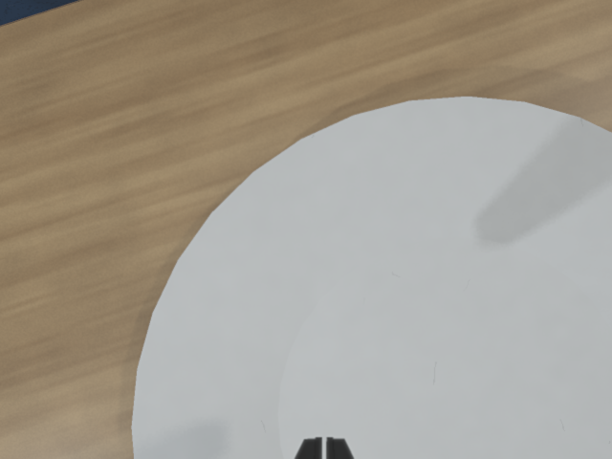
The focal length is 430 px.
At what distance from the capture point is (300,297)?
164 mm

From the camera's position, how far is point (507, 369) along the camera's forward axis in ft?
0.53

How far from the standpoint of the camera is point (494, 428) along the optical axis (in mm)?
162

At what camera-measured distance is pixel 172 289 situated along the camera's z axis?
0.16 metres

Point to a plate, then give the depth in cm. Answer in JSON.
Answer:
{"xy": [450, 299], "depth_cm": 16.3}

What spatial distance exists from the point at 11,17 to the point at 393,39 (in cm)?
68.8

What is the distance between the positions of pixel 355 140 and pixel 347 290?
0.186 ft

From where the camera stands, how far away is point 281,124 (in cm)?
17.1

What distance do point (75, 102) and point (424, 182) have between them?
0.14m

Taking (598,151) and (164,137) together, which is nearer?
(598,151)

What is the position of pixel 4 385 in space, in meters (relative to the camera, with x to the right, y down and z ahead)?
(-0.118, 0.061, 0.177)

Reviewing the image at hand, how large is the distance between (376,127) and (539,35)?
0.259ft

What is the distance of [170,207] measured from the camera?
17.3 centimetres

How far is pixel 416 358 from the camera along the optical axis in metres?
0.16

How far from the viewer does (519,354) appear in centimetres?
16.1

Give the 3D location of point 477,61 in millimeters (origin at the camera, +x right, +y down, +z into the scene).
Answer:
(68, -66, 166)
